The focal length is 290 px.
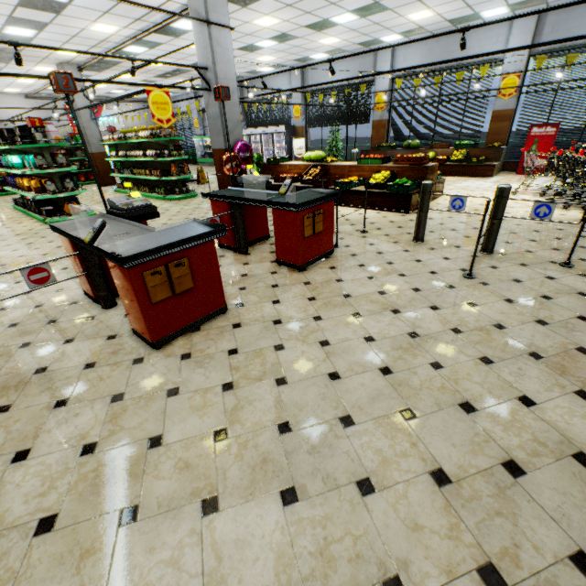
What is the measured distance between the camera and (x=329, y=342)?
9.34ft

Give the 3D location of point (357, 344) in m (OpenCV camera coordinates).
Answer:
(0.62, 0.49, 2.80)

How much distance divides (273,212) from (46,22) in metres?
10.4

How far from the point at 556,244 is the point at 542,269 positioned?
4.24 feet

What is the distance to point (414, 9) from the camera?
9.05m

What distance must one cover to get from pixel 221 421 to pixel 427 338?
2011 mm

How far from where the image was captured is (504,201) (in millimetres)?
4180

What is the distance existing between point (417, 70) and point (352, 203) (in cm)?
957

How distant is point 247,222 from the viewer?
5.21 meters

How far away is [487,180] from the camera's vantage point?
10406mm

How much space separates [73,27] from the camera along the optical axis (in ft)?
29.0

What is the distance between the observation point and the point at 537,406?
6.84 feet

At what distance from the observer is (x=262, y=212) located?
5418mm

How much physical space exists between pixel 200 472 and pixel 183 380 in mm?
866

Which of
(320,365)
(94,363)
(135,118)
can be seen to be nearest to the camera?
(320,365)

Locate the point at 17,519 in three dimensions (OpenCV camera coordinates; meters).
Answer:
(-1.53, 1.26, 1.63)

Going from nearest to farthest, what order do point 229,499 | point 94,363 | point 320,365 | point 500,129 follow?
point 229,499, point 320,365, point 94,363, point 500,129

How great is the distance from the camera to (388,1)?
27.5ft

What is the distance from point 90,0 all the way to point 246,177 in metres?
6.99

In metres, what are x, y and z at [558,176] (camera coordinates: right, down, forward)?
(6.98, -3.07, 7.71)

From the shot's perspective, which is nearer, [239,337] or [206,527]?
[206,527]

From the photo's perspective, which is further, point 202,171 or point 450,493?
point 202,171

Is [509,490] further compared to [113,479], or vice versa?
[113,479]
